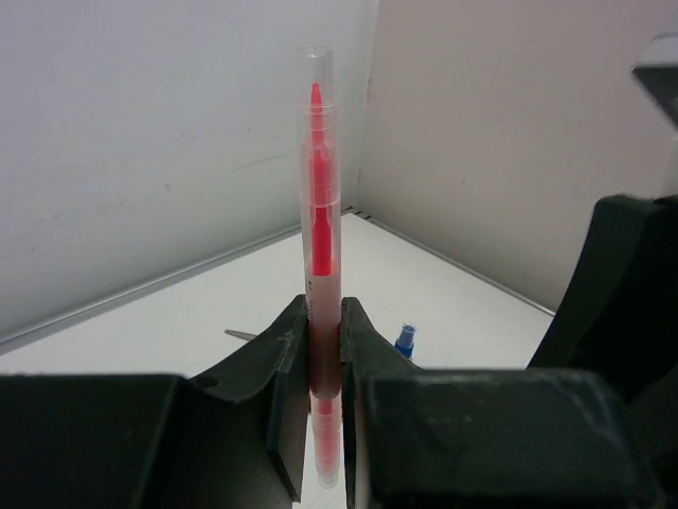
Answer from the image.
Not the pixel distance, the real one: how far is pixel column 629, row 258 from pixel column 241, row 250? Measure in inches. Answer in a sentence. The direct distance between pixel column 629, row 258 and pixel column 241, row 250 works out to 29.7 inches.
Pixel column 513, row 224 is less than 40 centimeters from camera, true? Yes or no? no
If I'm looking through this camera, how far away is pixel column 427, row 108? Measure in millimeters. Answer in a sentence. Relative to the camera, pixel column 427, row 108 sits at a depth of 858 millimeters.
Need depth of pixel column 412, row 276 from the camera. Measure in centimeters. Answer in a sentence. The camera sees pixel column 412, row 276 at a depth of 79.9 centimeters.
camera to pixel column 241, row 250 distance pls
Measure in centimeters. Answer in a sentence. Along the camera's viewing axis, pixel column 241, row 250 is 82.9 centimeters out.
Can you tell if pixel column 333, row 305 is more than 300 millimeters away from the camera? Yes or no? no
